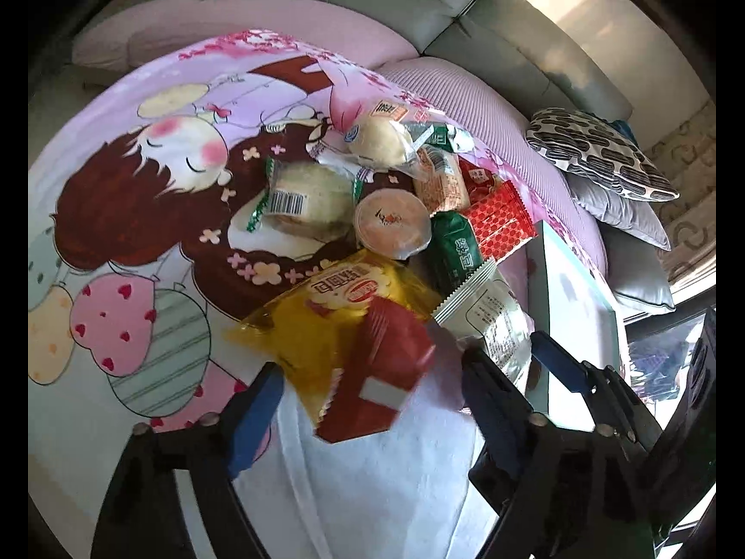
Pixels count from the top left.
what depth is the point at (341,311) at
10.3 cm
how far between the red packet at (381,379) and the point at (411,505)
11.1 cm
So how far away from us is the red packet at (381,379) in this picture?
9.4 cm
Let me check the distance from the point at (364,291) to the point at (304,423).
7.7 cm
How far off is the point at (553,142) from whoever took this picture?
41.0 cm
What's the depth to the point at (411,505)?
12.9 cm
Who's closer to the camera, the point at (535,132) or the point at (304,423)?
The point at (304,423)
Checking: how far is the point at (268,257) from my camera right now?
14.9 cm
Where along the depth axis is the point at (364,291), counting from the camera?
11.7 cm
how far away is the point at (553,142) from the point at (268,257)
62.5 cm
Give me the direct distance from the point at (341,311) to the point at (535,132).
64.0 cm
